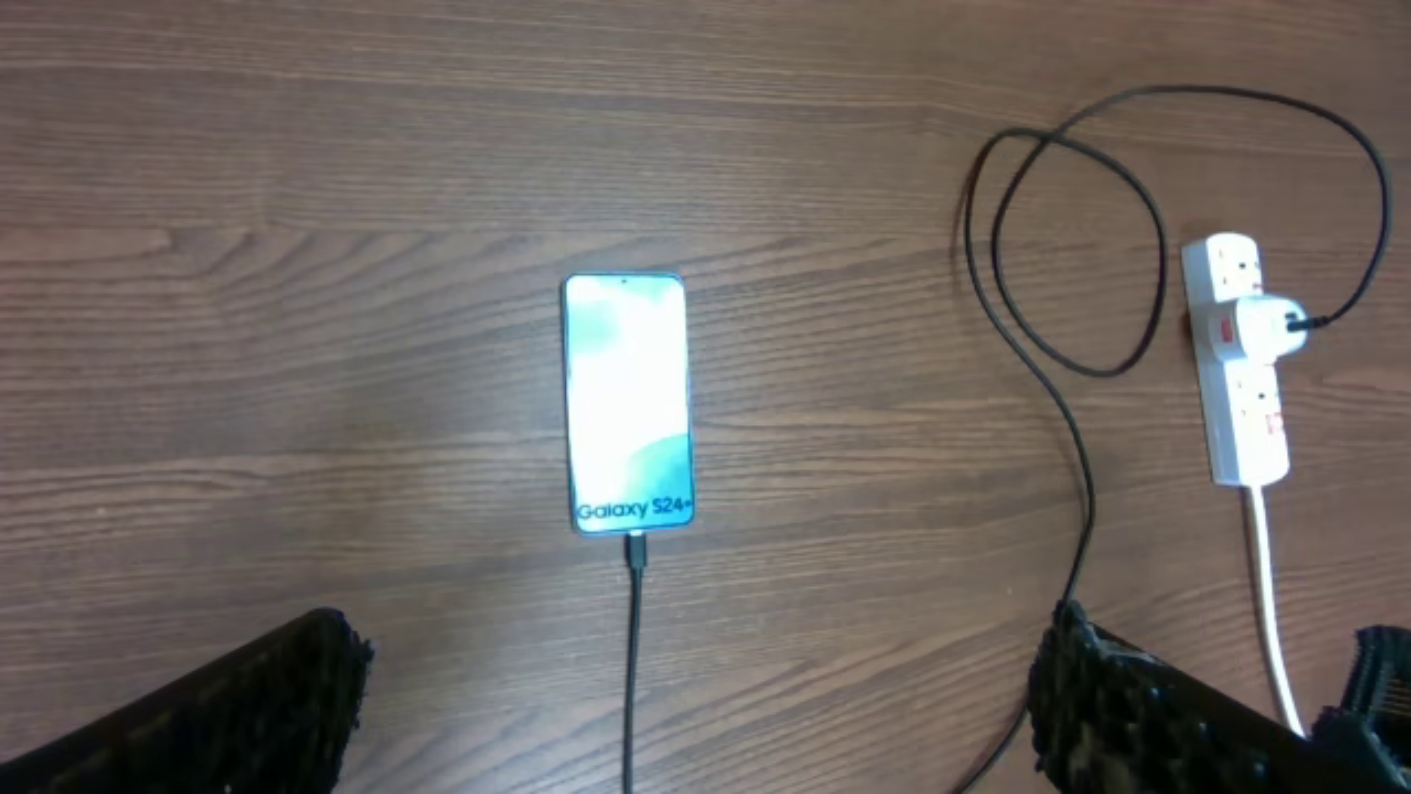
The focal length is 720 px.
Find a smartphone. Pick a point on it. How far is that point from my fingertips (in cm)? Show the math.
Where the fingertips would meet: at (700, 652), depth ≈ 9.5 cm
Smartphone: at (625, 307), depth ≈ 44.6 cm
Forward = object depth - fingertip depth = 44.6 - 9.5 = 35.1 cm
Right of the fingertips ≈ -5.0 cm
Down from the fingertips ≈ -9.0 cm
Straight-line distance = √(forward² + right² + down²) = √(35.1² + (-5.0)² + (-9.0)²) = 36.6 cm
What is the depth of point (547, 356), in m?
0.438
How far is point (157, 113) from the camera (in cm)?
38.5
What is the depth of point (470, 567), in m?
0.416
